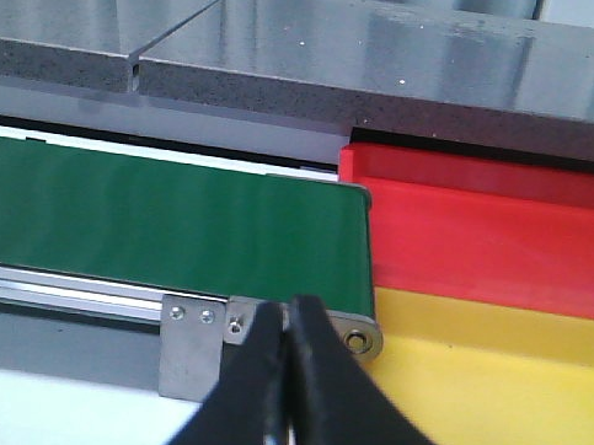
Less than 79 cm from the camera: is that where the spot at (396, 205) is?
yes

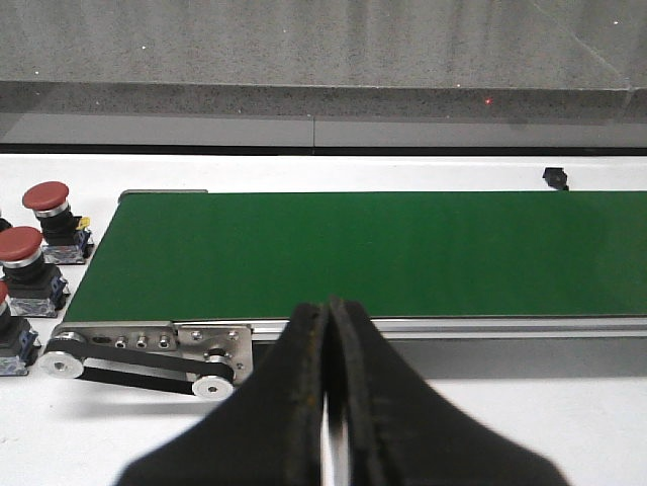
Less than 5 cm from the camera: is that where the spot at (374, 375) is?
no

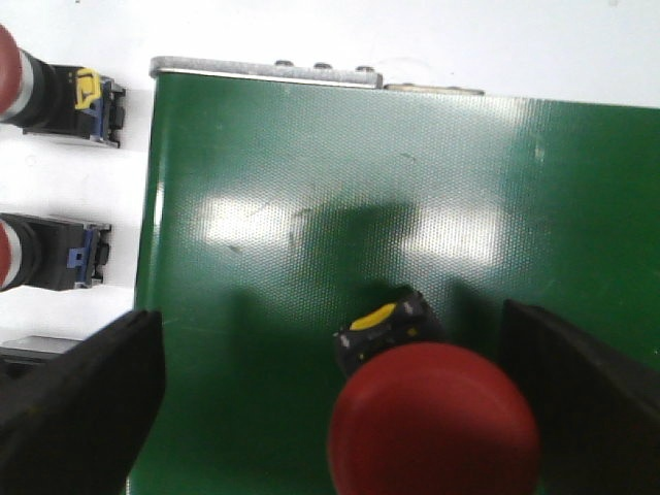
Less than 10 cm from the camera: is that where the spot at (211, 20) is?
no

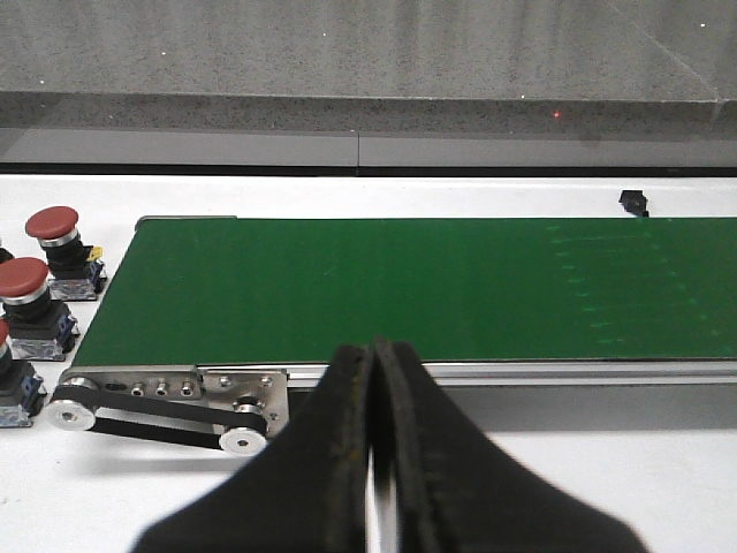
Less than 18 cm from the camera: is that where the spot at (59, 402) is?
no

